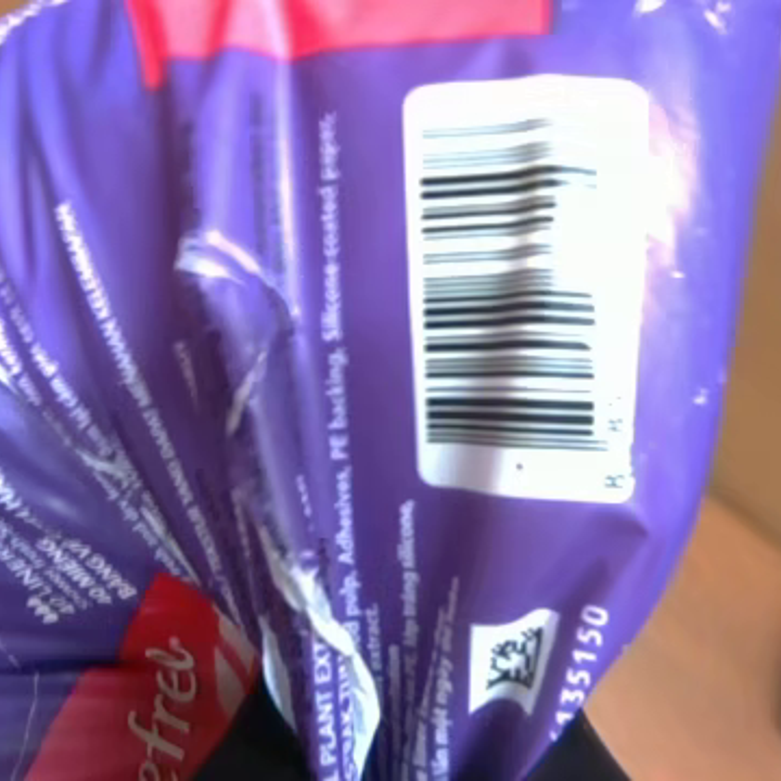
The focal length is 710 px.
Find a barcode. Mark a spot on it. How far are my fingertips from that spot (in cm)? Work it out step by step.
Where the fingertips would meet: pixel (384, 643), depth: about 9.5 cm
Barcode: pixel (526, 333), depth: about 6.1 cm
Forward = object depth - fingertip depth = 6.1 - 9.5 = -3.4 cm
Right of the fingertips: about 1.3 cm
Down from the fingertips: about -3.9 cm
Straight-line distance = sqrt(forward^2 + right^2 + down^2) = sqrt((-3.4)^2 + 1.3^2 + (-3.9)^2) = 5.3 cm
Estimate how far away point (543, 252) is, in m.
0.062
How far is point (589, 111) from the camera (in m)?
0.063
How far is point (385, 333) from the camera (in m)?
0.063
